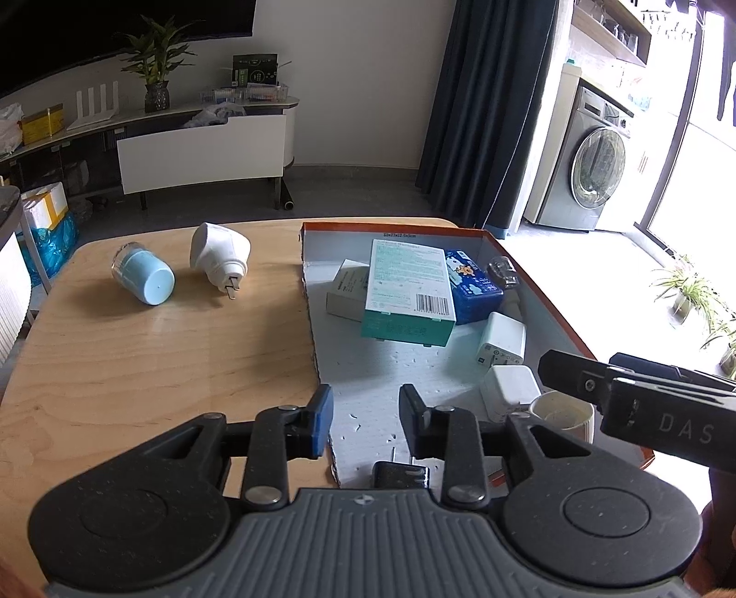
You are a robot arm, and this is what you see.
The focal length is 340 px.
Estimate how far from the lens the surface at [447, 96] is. 1249 millimeters
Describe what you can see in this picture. Your black gripper is open over a wooden table holding a shallow bin of small boxes and white items, with two loose objects to its left and a dark curtain, a potted plant and a washing machine in the background.
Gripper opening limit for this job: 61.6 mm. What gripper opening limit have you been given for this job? 61.6 mm
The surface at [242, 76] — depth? 1078 millimeters
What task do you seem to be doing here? Sorting small items into a bin
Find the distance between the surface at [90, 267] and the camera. 317 millimeters
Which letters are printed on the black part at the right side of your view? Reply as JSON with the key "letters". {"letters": "DAS"}
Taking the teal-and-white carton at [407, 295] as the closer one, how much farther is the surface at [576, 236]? 1389 millimeters
